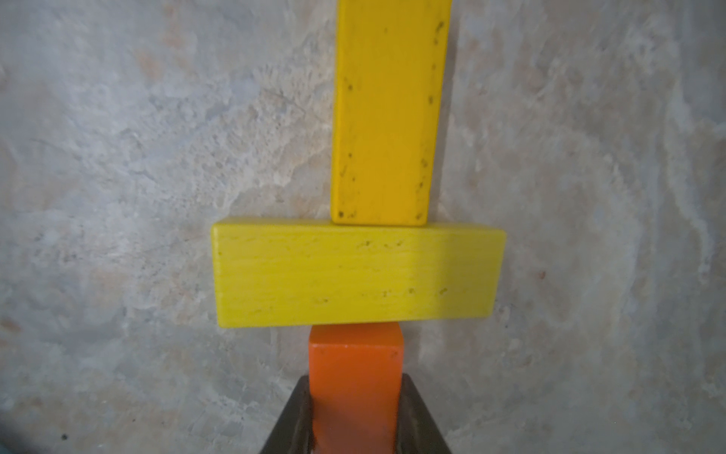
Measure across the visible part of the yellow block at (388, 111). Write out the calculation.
Actual span ≈ 3.1 cm
Endpoints: (334, 109), (439, 113)
Apparent span = sqrt((439 - 334)^2 + (113 - 109)^2) = 105 px
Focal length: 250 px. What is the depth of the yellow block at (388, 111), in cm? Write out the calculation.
Distance = focal length * actual span / apparent span = 250 * 3.1 / 105 = 7.4 cm
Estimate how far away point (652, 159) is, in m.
0.11
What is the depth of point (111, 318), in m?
0.08
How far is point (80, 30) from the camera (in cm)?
6.8
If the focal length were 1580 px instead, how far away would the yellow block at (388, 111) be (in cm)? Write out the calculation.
Distance = focal length * actual span / apparent span = 1580 * 3.1 / 105 = 46.6 cm
